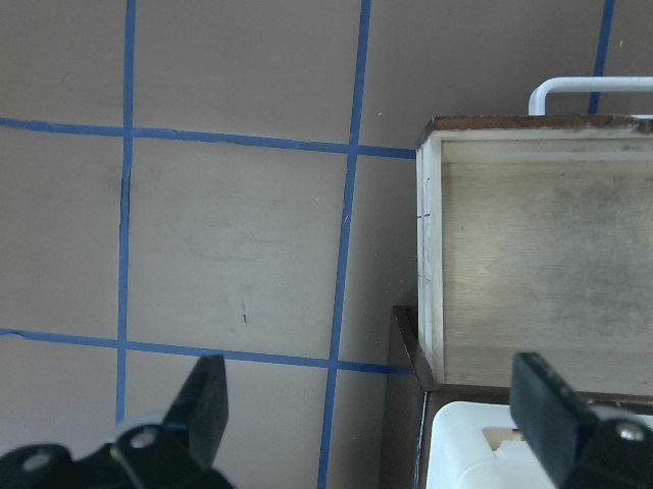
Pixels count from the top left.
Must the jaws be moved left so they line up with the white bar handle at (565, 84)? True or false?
False
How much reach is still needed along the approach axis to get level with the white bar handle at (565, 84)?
Roughly 22.3 cm
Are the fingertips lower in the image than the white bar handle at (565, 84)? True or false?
True
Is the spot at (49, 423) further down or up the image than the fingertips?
Down
